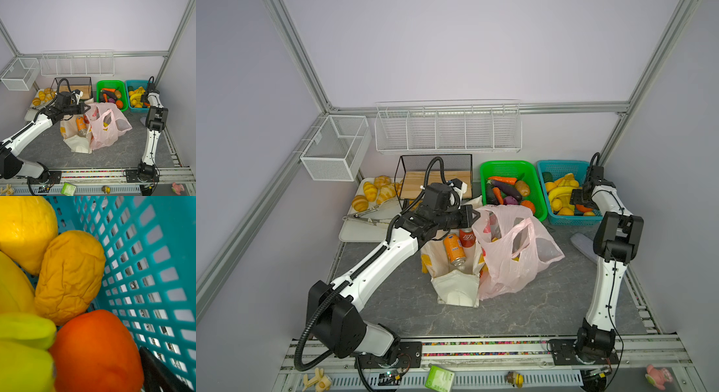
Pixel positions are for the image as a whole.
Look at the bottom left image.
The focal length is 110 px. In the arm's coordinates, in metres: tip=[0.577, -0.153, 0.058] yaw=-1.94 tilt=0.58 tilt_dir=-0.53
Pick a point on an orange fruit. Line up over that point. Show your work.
Orange fruit: at (94, 348)
Spot straight below the gripper: (90, 353)
Error right in the picture ≈ 0.000 m
Error up in the picture ≈ 0.014 m
Picture right, in the arm's axes = (cos(yaw), sin(yaw)) = (cos(-1.94), sin(-1.94)) = (-0.361, -0.933)
Picture up, in the arm's axes = (-sin(yaw), cos(yaw)) = (0.933, -0.361)
Move = error right × picture right + error up × picture up = 0.000 × (-0.361, -0.933) + 0.014 × (0.933, -0.361) = (0.013, -0.005) m
New position = tip + move = (0.577, -0.153) + (0.013, -0.005) = (0.590, -0.158) m
Length of the move = √(0.013² + (-0.005)²) = 0.014 m
Lined up already (within 0.02 m)? 0.014 < 0.02, so yes
